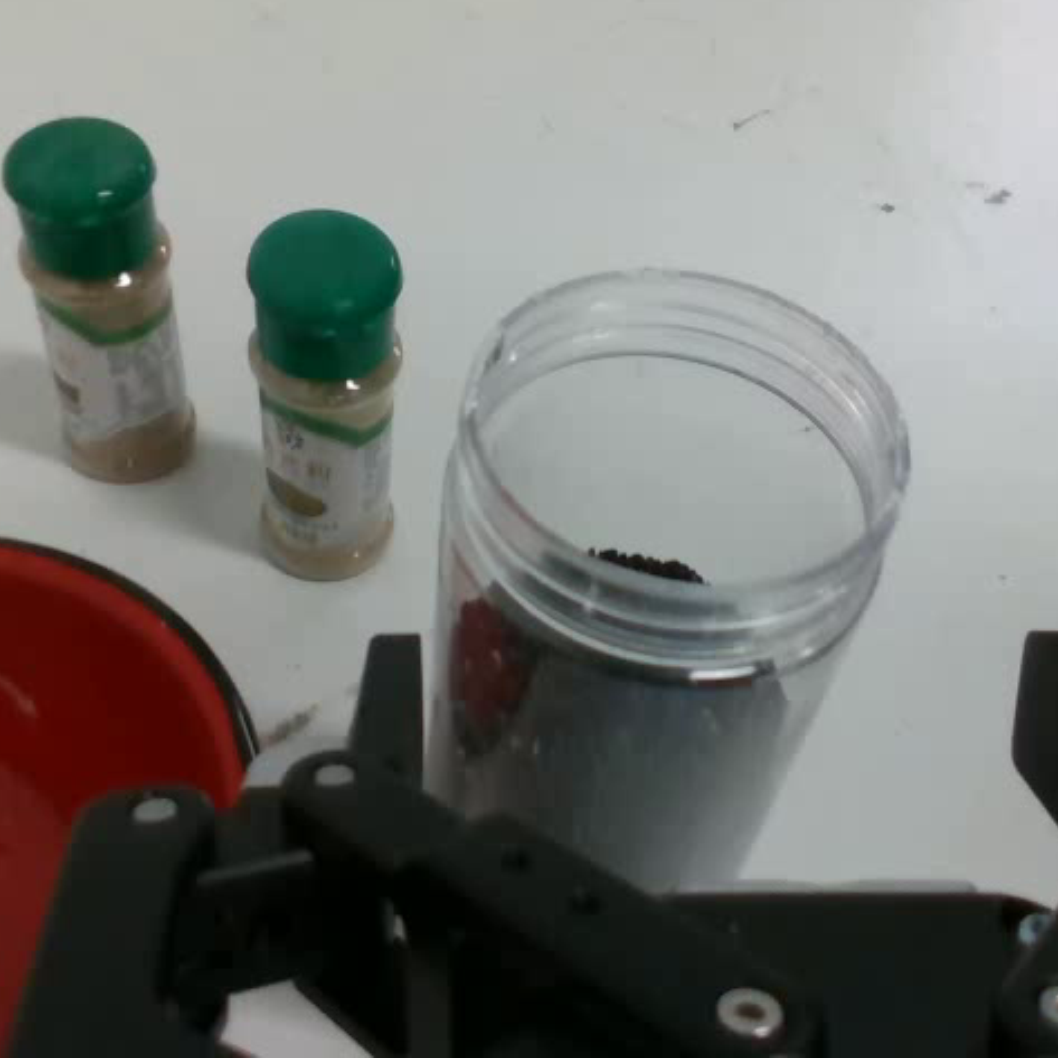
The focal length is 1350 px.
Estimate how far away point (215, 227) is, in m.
0.479
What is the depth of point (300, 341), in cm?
31.3
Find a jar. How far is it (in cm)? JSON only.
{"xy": [95, 251], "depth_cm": 33.6}
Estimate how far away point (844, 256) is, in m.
0.496
